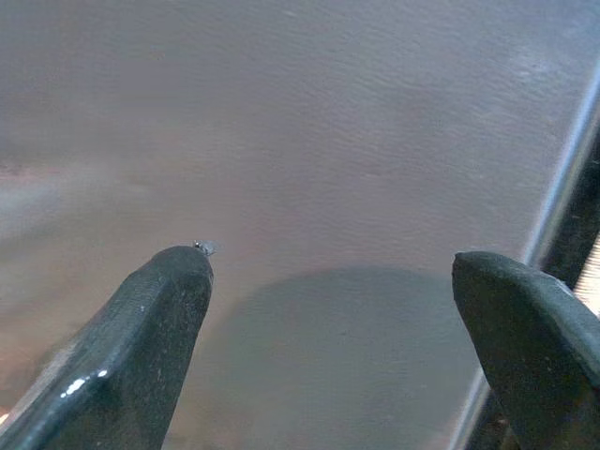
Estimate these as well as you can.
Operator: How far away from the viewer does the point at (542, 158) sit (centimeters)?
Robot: 15.7 centimeters
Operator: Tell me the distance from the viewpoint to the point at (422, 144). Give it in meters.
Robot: 0.168 meters
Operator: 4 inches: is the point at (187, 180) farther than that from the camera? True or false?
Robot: true
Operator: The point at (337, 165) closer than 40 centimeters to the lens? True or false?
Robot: true
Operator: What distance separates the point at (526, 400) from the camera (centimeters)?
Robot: 7.0 centimeters
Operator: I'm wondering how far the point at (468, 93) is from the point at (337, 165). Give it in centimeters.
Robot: 6.3 centimeters
